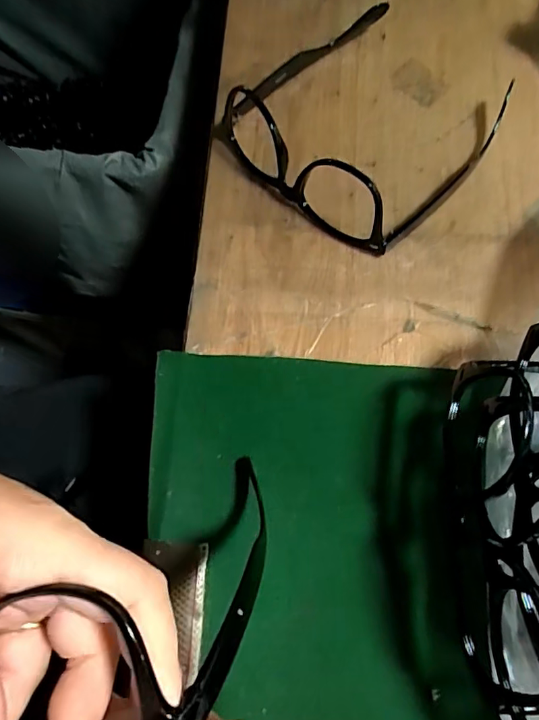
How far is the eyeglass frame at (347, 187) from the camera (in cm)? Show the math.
Edges: (231, 87), (417, 227)
Physical span ≈ 15.2 cm
Apparent span = √((417 − 231)² + (227 − 87)²) = 233 px
Focal length ≈ 500 px
Depth = focal length × physical span / apparent span = 500 × 15.2 / 233 = 32.6 cm
